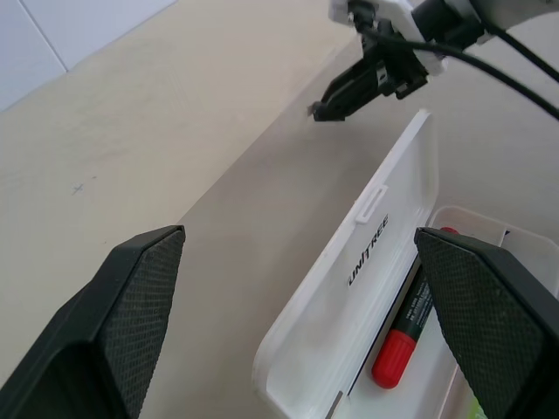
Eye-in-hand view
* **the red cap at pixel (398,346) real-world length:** 3.5 cm
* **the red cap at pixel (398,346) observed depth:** 20.8 cm
